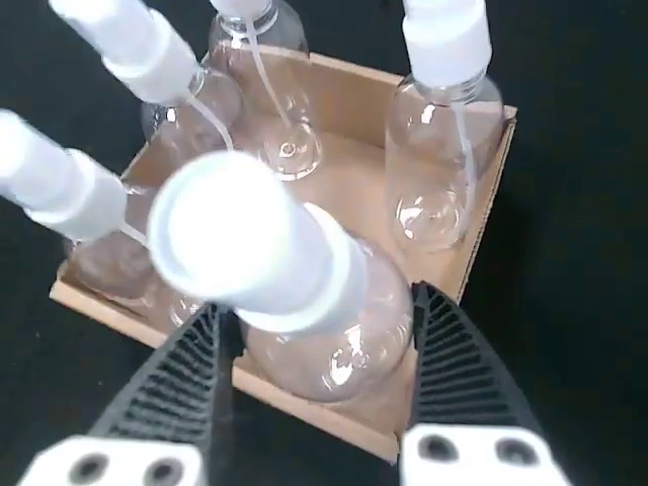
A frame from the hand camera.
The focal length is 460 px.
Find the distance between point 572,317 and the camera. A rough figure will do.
It's 21 cm away.
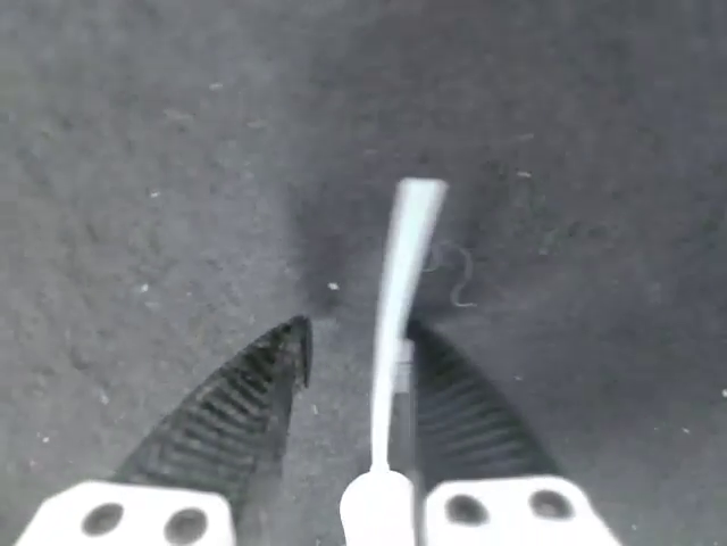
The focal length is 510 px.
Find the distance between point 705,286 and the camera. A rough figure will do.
It's 12 cm away.
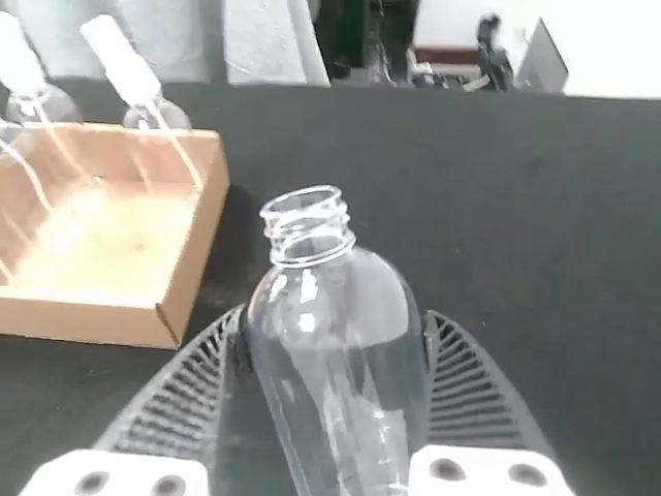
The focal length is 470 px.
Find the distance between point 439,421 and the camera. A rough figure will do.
It's 9 cm away.
